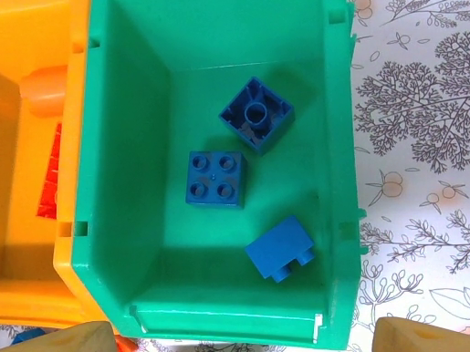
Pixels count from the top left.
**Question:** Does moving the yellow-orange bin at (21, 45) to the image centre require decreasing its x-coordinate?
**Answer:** no

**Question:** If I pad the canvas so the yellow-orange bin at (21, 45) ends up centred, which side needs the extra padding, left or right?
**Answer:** left

